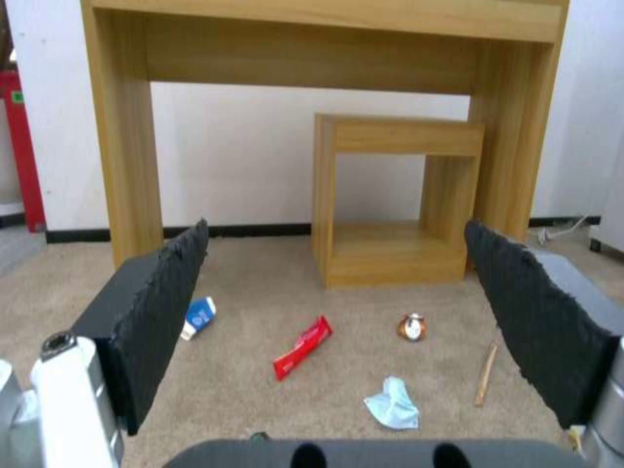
Could you tell me how far apart the spot at pixel (456, 264) and the spot at pixel (256, 307) really are (meters)? I get 0.8 m.
How much farther from the viewer is the spot at pixel (573, 132) than the spot at pixel (486, 318) (meters)? Estimated 0.7 m.
If you measured straight from the spot at pixel (405, 174) to the spot at pixel (55, 268) with a ruler, what would you get (meters)? Straight line: 1.6 m.
Which would the camera see as farther away: the spot at pixel (256, 307) or the spot at pixel (456, 264)? The spot at pixel (456, 264) is more distant.
From the camera's point of view, which is nearer: the spot at pixel (405, 174) or the spot at pixel (407, 73)? The closer one is the spot at pixel (407, 73).
Can you measure the spot at pixel (573, 132) to the spot at pixel (407, 73) (meters)? Best guess: 1.2 m.
From this vantage point, how far off is the spot at pixel (55, 268) (meters)? 1.2 m.
